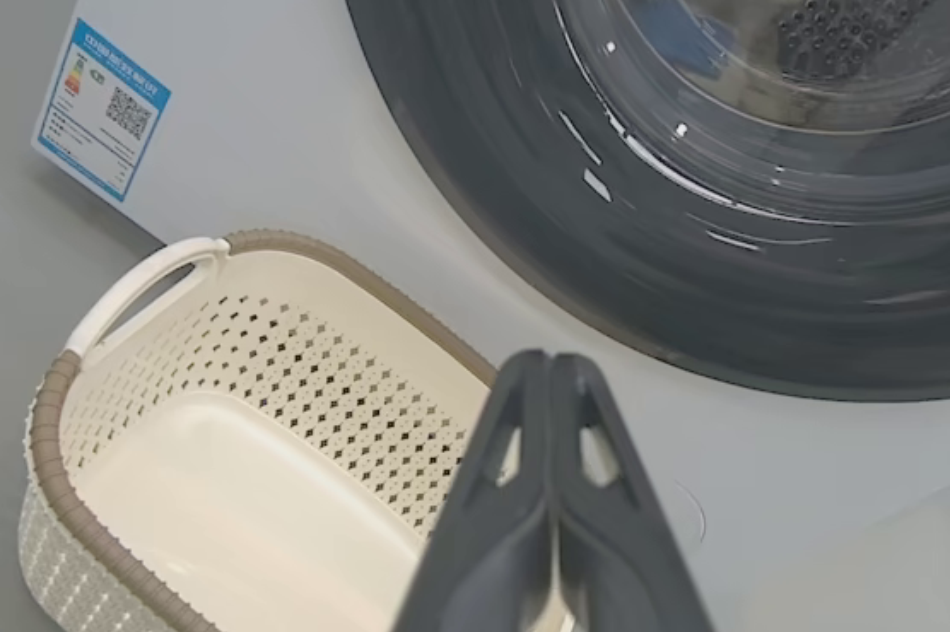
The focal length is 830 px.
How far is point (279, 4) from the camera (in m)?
0.411
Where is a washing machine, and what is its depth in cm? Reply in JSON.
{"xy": [715, 115], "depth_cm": 41.7}
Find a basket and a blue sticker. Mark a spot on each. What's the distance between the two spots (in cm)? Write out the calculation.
Basket: at (252, 419), depth ≈ 51.8 cm
Blue sticker: at (106, 94), depth ≈ 45.8 cm
Difference across the image ≈ 20.0 cm
Depth difference = 51.8 - 45.8 = 6.0 cm
Straight-line distance = √(difference across the image² + depth difference²) = √(20.0² + 6.0²) = 20.9 cm
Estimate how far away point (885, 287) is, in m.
0.410
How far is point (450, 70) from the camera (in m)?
0.378
